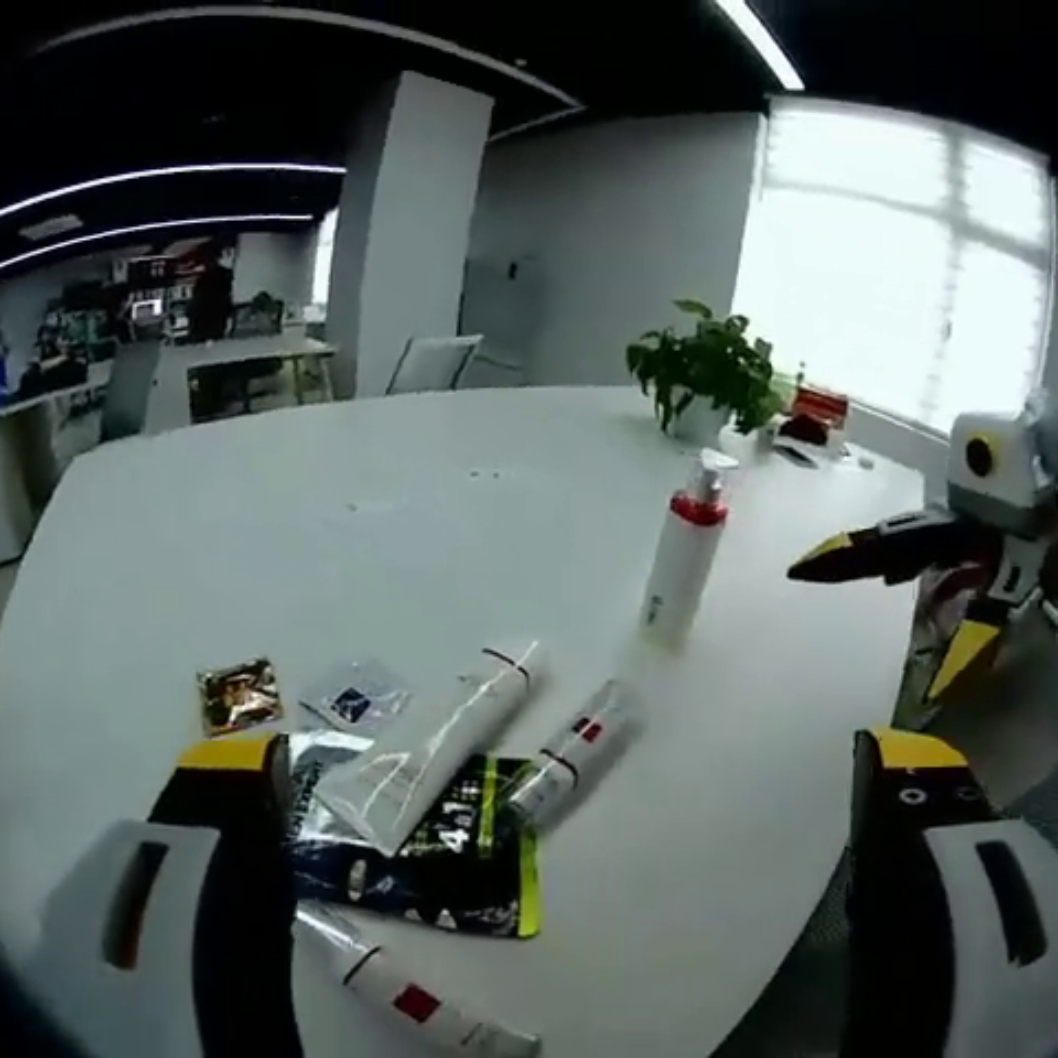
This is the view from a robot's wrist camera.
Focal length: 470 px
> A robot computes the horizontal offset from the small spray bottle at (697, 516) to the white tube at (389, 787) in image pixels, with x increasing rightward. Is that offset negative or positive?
negative
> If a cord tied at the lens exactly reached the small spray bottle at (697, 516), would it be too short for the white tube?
no
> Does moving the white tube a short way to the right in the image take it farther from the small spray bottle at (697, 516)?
no
